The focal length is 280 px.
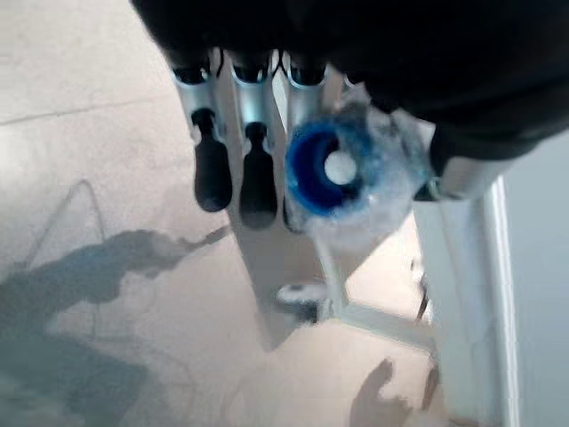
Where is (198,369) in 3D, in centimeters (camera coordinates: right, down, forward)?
(-18.6, 28.4, 56.3)

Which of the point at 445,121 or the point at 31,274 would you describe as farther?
the point at 31,274

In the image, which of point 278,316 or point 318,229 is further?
point 278,316

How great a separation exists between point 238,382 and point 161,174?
47.3 centimetres

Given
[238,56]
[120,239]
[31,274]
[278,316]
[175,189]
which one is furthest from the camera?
[278,316]

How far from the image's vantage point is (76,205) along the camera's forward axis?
1.499ft

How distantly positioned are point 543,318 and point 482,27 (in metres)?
0.35

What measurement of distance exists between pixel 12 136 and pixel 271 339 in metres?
0.62

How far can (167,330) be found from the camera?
0.53 metres

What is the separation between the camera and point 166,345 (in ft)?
1.74

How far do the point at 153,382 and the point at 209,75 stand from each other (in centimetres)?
56.8

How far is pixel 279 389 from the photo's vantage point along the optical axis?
691mm

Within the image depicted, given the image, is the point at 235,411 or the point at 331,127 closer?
the point at 331,127

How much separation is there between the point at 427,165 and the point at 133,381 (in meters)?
0.59

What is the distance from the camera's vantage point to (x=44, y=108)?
43.7 centimetres

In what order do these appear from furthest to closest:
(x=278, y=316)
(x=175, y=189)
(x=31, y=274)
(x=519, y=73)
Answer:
(x=278, y=316), (x=175, y=189), (x=31, y=274), (x=519, y=73)

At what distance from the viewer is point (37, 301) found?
42.1cm

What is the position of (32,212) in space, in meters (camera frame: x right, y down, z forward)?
(-0.395, -0.026, 0.423)

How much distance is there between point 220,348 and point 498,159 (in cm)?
62.4

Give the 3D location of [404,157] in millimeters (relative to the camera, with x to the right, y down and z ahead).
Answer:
(40, -26, 98)

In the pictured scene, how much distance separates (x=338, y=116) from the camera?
0.11 m

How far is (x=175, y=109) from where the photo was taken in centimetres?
56.2

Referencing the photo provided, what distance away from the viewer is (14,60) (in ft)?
1.36
